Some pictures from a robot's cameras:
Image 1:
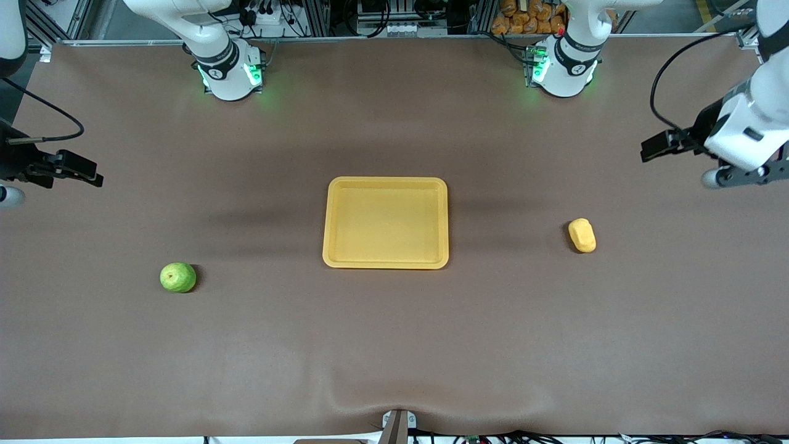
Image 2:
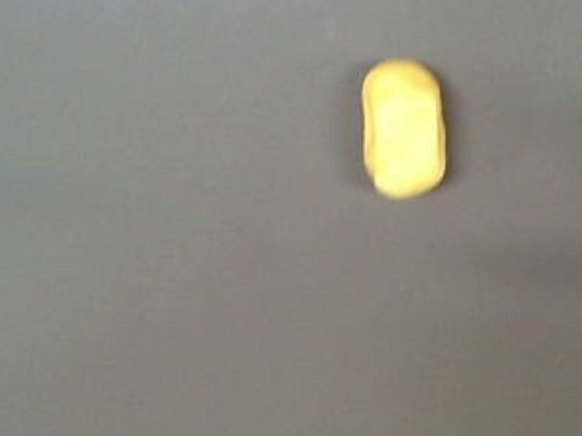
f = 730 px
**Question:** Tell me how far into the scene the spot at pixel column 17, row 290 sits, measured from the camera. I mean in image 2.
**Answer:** 63.6 cm

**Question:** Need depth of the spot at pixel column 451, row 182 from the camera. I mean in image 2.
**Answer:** 53.1 cm

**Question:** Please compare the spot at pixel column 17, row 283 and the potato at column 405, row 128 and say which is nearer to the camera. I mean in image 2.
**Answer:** the potato at column 405, row 128

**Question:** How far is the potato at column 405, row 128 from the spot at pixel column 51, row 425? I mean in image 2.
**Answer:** 42.1 cm

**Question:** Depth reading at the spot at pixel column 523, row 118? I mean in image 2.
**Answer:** 50.7 cm

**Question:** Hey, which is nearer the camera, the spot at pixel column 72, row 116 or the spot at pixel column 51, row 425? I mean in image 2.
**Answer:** the spot at pixel column 72, row 116

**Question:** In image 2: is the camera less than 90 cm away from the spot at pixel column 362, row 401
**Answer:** yep

